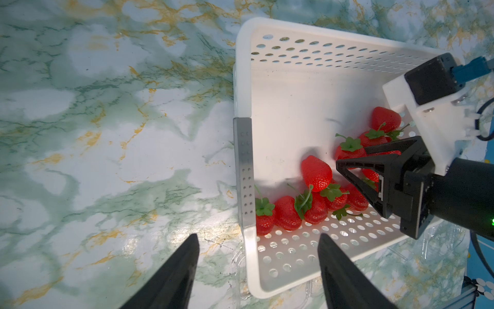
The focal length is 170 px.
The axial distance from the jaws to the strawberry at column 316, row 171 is 13 cm.
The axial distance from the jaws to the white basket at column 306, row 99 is 18 cm.
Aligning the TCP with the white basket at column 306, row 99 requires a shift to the right.
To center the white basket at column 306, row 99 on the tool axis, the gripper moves 7 cm to the right and 3 cm up.
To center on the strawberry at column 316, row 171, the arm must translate right.
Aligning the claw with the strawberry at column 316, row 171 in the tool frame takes 8 cm to the right and 4 cm down.
